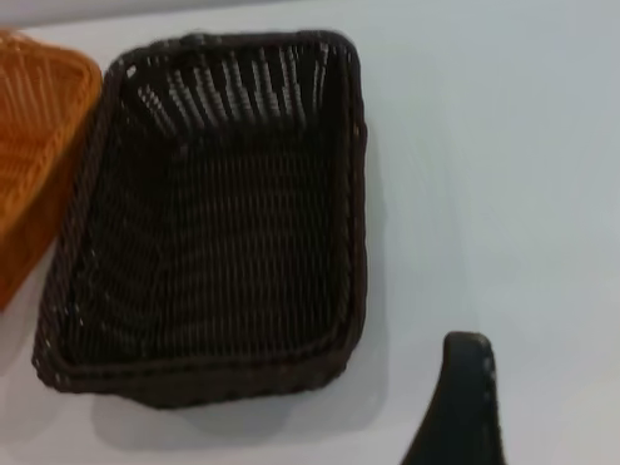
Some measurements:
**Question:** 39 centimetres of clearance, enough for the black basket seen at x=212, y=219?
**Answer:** Yes

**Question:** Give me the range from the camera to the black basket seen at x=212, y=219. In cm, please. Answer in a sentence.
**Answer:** Relative to the camera, the black basket seen at x=212, y=219 sits at a depth of 60.7 centimetres.

